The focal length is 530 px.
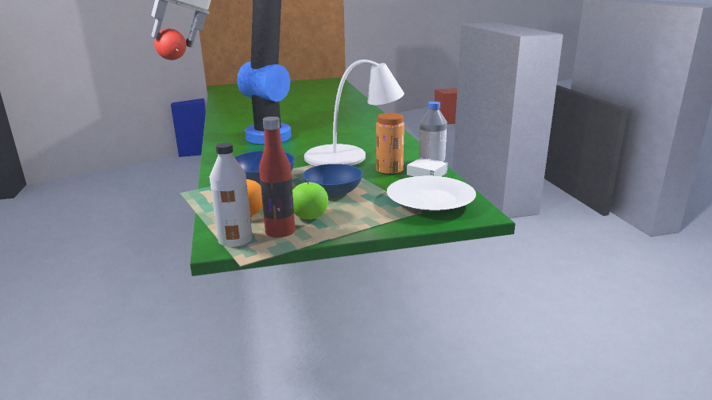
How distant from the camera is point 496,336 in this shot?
1.692 m

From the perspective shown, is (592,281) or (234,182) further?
(592,281)

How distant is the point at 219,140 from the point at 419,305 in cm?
87.8

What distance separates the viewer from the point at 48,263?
2.176 meters

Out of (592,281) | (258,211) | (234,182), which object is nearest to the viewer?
(234,182)

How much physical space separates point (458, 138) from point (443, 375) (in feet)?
5.271

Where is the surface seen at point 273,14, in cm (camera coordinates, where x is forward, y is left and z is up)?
(151.6, 23.5, 53.1)

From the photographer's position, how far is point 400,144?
4.345ft

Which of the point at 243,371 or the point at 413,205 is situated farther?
the point at 243,371

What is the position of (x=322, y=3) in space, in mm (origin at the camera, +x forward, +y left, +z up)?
(2446, 156, 907)

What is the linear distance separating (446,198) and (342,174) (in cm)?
26.2

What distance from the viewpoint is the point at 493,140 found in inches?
97.39

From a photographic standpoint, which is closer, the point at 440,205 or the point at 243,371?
the point at 440,205

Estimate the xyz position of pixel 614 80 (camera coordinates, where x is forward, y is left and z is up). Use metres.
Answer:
(2.409, -1.176, 0.544)

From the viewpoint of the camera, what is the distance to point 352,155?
1440 mm

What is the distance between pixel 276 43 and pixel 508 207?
1.402 m

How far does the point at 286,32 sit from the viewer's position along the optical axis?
8.068 ft

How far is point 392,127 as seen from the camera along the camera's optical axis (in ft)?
4.256

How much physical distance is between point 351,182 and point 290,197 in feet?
0.661

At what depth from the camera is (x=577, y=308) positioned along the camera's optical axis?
182.7 centimetres

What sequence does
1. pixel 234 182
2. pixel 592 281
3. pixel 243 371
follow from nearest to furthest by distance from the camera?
pixel 234 182 < pixel 243 371 < pixel 592 281

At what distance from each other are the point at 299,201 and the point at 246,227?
0.122 meters

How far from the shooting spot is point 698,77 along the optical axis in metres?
2.035
